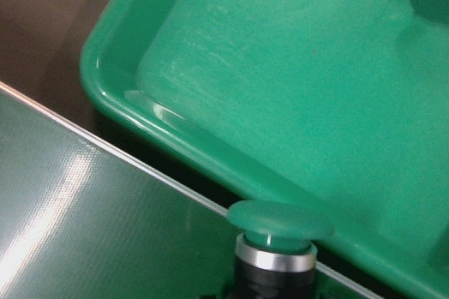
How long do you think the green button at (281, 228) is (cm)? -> 3.7
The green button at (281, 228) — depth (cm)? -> 13.5
